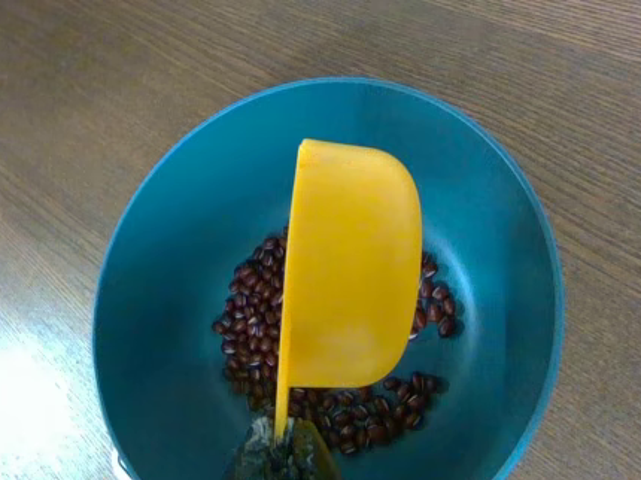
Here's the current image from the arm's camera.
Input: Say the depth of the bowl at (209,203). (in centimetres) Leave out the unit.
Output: 22.5
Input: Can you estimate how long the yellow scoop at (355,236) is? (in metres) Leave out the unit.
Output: 0.053
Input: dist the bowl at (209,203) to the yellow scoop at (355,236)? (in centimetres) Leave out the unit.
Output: 13.8
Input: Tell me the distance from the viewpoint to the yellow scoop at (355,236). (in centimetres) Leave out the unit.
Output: 9.9
